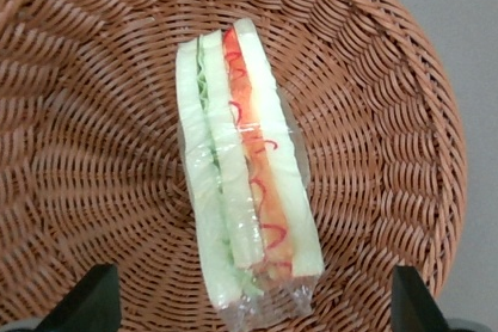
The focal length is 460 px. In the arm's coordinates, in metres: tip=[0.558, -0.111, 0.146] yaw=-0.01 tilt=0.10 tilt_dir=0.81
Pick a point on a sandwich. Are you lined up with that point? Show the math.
Sandwich: pixel (246, 154)
Where the gripper would land: (259, 252)
Gap right in the picture ≈ -0.004 m
Gap up in the picture ≈ 0.035 m
Picture right, in the arm's axes = (cos(yaw), sin(yaw)) = (cos(-0.01), sin(-0.01)) = (1.000, -0.010)
Picture up, in the arm's axes = (-sin(yaw), cos(yaw)) = (0.010, 1.000)
Move = gap right × picture right + gap up × picture up = -0.004 × (1.000, -0.010) + 0.035 × (0.010, 1.000) = (-0.004, 0.035) m
Target = tip + move = (0.558, -0.111) + (-0.004, 0.035) = (0.554, -0.076) m
Distance to move = √((-0.004)² + 0.035²) = 0.035 m
Lined up (within 0.02 m)? 0.035 ≥ 0.02, so no
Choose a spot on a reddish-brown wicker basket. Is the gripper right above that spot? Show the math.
Reddish-brown wicker basket: pixel (53, 142)
Where the gripper would land: (259, 252)
Gap right in the picture ≈ -0.126 m
Gap up in the picture ≈ 0.033 m
Picture right, in the arm's axes = (cos(yaw), sin(yaw)) = (cos(-0.01), sin(-0.01)) = (1.000, -0.010)
Picture up, in the arm's axes = (-sin(yaw), cos(yaw)) = (0.010, 1.000)
Move = gap right × picture right + gap up × picture up = -0.126 × (1.000, -0.010) + 0.033 × (0.010, 1.000) = (-0.126, 0.034) m
Target = tip + move = (0.558, -0.111) + (-0.126, 0.034) = (0.432, -0.077) m
Distance to move = √((-0.126)² + 0.034²) = 0.131 m
Lined up (within 0.02 m)? 0.131 ≥ 0.02, so no
